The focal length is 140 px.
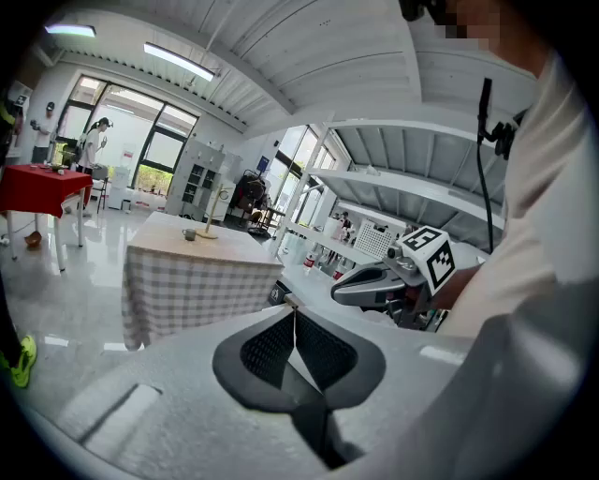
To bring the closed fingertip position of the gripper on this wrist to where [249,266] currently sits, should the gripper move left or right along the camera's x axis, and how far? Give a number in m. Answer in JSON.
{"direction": "left", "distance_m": 0.272}

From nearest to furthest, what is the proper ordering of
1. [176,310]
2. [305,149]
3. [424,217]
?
[176,310], [424,217], [305,149]

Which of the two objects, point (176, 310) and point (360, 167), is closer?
point (176, 310)

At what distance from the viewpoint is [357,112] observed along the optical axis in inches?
52.20

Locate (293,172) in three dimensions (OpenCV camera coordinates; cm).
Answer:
(-14.2, -251.2, 519.0)

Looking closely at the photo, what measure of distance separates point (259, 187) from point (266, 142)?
1.58 metres

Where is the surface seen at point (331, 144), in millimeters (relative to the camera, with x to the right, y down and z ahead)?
(1505, -4031, 5397)

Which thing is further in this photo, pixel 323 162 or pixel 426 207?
pixel 323 162

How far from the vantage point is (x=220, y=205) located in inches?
127.32

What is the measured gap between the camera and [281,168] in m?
4.80

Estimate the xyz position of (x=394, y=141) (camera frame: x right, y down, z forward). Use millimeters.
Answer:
(718, -714, 799)

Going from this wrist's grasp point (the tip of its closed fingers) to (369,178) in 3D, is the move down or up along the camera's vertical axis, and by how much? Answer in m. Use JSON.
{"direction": "up", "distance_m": 0.383}

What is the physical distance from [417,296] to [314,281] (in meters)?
0.93

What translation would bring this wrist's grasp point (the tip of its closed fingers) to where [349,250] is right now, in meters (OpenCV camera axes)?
(0.265, 0.014, 0.596)

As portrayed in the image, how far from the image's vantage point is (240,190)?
3.62 m

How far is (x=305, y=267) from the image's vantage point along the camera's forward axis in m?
1.28

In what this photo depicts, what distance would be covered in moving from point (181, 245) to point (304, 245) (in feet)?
12.58

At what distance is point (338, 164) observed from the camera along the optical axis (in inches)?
244.52

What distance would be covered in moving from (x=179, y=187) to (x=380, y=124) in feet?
11.71

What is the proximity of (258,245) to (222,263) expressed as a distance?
46.4cm

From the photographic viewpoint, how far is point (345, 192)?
1.16 m

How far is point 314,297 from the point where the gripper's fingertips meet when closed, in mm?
793

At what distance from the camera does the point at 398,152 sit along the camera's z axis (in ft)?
2.91

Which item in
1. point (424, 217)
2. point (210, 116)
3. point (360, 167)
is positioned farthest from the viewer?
point (210, 116)

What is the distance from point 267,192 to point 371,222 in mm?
3985

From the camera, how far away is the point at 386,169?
117.3 cm
